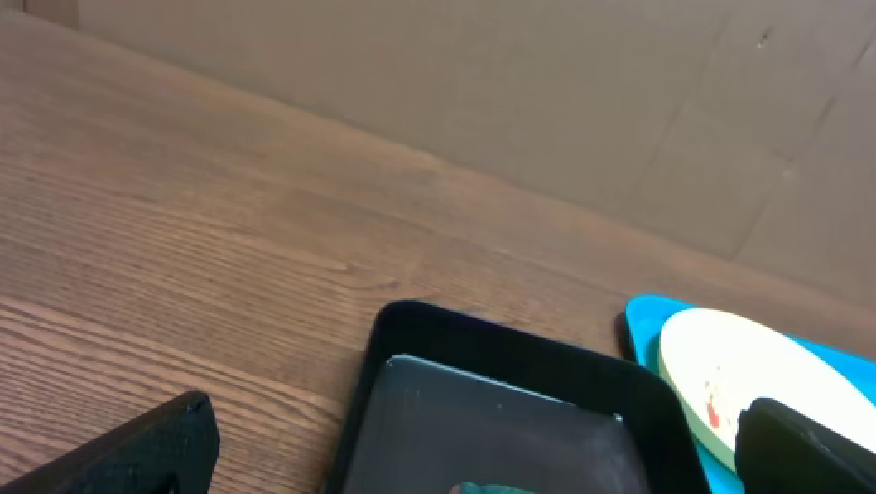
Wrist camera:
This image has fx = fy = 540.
> How far ahead of the fingertips, along the approach axis, is the black tray at (489,405)? Measure in inches. Format: JSON
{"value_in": 6.9}
> how far left or right do the fingers have to go to be in line with the black tray at (489,405)
Measure in inches. Format: JSON Count right as positive.
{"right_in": 0.3}
